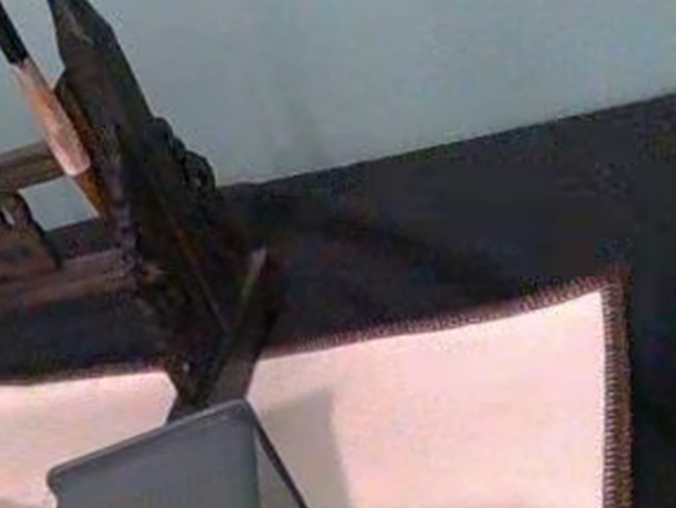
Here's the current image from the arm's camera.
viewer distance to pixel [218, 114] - 47 cm.
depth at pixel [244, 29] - 44 cm.
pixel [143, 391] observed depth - 36 cm.
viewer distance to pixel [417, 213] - 39 cm.
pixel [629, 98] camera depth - 42 cm.
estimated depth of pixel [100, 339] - 40 cm.
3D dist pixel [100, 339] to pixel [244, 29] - 16 cm.
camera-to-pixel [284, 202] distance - 44 cm.
